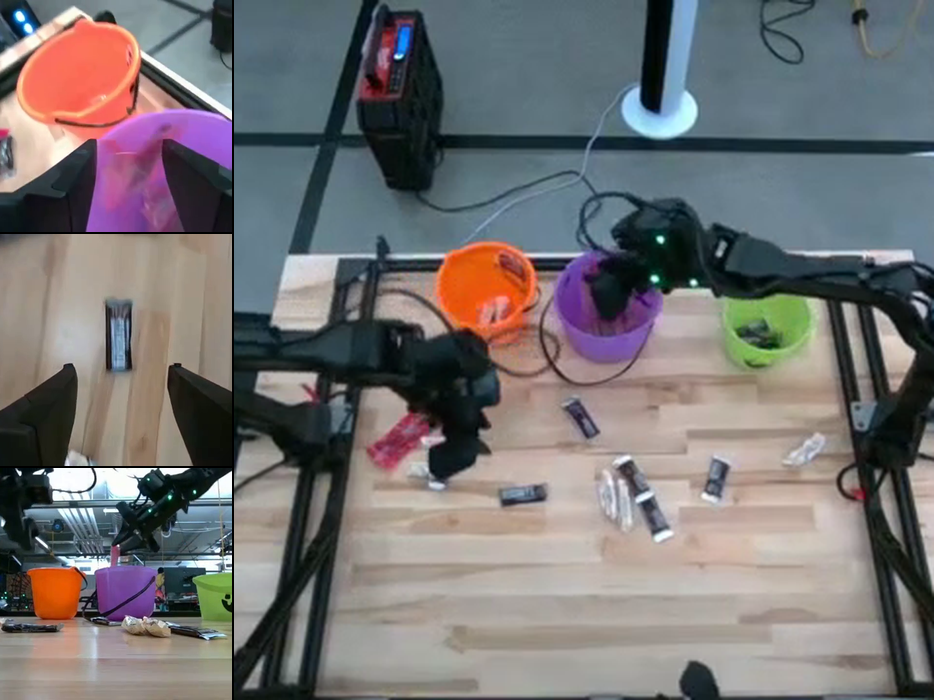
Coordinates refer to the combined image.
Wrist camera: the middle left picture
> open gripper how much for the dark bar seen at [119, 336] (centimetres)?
approximately 2.9 centimetres
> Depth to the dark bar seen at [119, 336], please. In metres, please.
approximately 0.263 metres
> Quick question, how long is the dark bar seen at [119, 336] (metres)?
approximately 0.079 metres
